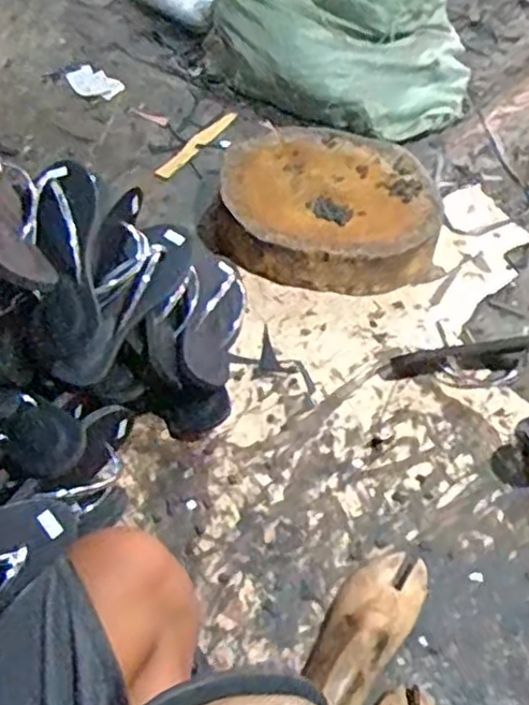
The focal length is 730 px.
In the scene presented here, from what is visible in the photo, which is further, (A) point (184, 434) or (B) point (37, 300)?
(A) point (184, 434)

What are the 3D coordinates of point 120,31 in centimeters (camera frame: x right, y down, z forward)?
(-34.9, -77.9, 176.3)

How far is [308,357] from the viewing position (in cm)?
105.1

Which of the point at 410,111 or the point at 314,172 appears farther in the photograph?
the point at 410,111

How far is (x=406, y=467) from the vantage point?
0.945 meters

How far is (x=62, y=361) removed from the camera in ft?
2.663

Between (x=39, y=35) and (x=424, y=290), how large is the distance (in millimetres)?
1034

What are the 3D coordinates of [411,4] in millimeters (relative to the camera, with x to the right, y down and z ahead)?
(284, -674, 1434)

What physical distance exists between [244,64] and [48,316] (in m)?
0.933

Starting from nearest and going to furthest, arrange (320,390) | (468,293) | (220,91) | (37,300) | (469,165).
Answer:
(37,300), (320,390), (468,293), (469,165), (220,91)

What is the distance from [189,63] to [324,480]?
3.442 feet

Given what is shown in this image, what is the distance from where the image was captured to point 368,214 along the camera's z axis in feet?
3.823

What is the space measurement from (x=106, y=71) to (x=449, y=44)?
745 millimetres

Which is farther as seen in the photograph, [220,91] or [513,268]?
[220,91]

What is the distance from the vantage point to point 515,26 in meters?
1.838

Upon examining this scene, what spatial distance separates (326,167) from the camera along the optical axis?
4.019 ft

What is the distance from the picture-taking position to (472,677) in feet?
2.579

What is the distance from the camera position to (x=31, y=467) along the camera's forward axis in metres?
0.747

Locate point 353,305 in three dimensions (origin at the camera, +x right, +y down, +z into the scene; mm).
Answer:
(135, -72, 1122)

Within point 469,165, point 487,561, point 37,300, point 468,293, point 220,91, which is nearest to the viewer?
point 37,300

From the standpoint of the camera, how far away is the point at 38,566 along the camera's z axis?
591 millimetres

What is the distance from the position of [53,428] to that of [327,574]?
349mm

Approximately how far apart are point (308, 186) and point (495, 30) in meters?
0.941
